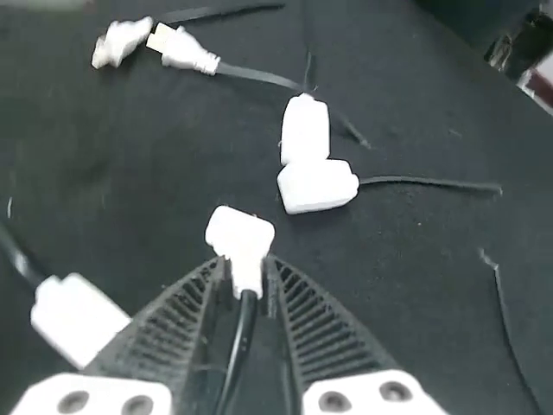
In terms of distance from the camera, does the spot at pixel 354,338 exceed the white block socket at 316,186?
no
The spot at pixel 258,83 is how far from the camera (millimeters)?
roughly 299 millimeters
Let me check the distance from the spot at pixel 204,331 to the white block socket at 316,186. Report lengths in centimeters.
roughly 17.1 centimeters
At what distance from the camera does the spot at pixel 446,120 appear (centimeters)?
roughly 33.0 centimeters
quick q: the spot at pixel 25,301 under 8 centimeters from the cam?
no
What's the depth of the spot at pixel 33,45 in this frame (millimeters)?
roughly 267 millimeters
